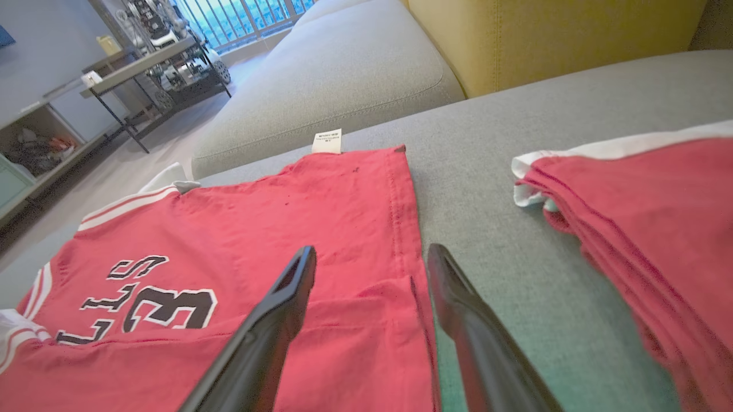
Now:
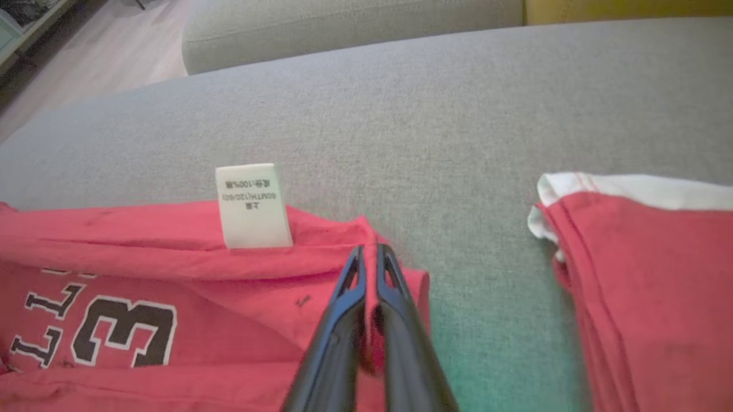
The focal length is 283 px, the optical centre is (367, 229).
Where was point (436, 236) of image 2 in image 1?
[443, 228]
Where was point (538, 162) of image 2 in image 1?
[508, 165]
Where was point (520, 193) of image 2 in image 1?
[501, 186]
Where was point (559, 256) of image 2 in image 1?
[547, 205]
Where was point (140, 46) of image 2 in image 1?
[145, 181]
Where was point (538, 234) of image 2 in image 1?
[526, 204]
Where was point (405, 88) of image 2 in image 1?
[390, 145]
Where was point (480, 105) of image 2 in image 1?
[451, 142]
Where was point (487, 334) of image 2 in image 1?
[512, 289]
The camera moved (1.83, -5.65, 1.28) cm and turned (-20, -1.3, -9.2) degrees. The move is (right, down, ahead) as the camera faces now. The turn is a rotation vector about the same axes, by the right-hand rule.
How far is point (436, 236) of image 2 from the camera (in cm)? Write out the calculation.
Same point in image 1: (443, 228)
Lens distortion: small
Corrected for the turn = (443, 228) rotated by (20, 1.3, 9.2) degrees = (462, 139)
Disparity in y = 139 − 236 = -97 px
Pixels from centre = 139 − 229 = -90 px
Depth = (focal length × move down − pixels from centre × move ahead) / disparity = (283 × (-5.65) − (-90) × 1.28) / (-97) = (-1598.95 − (-115.2)) / (-97) = -1483.75 / (-97) = 15.3 cm
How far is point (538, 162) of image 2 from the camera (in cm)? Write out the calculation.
Same point in image 1: (508, 165)
Lens distortion: small
Corrected for the turn = (508, 165) rotated by (20, 1.3, 9.2) degrees = (556, 76)
Disparity in y = 76 − 162 = -86 px
Pixels from centre = 76 − 229 = -153 px
Depth = (focal length × move down − pixels from centre × move ahead) / disparity = (283 × (-5.65) − (-153) × 1.28) / (-86) = (-1598.95 − (-195.84)) / (-86) = -1403.11 / (-86) = 16.3 cm
